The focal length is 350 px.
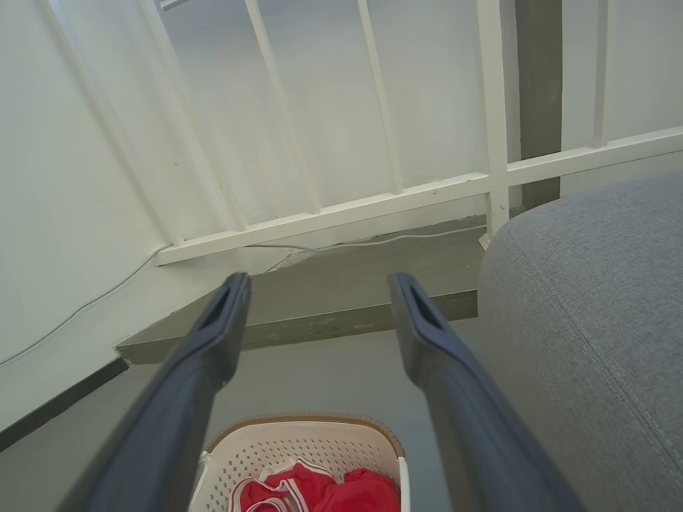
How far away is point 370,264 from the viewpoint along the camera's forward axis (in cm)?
91.5

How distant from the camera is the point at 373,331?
79.4cm

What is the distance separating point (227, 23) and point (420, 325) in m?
0.984

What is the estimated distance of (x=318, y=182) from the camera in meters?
1.022

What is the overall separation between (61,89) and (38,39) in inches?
3.97

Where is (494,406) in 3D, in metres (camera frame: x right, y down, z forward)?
(0.029, 0.029, 0.069)

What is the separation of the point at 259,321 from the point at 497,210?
59.7 cm

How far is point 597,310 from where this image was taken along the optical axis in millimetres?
292

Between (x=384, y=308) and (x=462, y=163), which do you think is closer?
(x=384, y=308)

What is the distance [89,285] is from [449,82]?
1.032m

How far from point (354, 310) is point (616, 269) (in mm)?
519

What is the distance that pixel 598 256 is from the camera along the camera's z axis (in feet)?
1.085

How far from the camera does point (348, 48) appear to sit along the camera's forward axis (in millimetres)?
848

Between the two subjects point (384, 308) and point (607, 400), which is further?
point (384, 308)

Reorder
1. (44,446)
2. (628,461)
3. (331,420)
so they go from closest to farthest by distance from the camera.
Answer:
1. (628,461)
2. (331,420)
3. (44,446)

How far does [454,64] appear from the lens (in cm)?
86.4

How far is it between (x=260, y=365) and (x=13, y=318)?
0.580 meters

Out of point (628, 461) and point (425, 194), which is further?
point (425, 194)

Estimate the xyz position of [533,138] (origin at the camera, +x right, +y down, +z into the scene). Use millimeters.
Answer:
(486, -300, 918)

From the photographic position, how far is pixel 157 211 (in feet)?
2.767

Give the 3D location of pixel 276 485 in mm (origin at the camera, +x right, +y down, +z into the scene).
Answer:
(-94, 335, 495)

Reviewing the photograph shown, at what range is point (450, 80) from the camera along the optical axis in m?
0.884

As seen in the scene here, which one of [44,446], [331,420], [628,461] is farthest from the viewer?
[44,446]
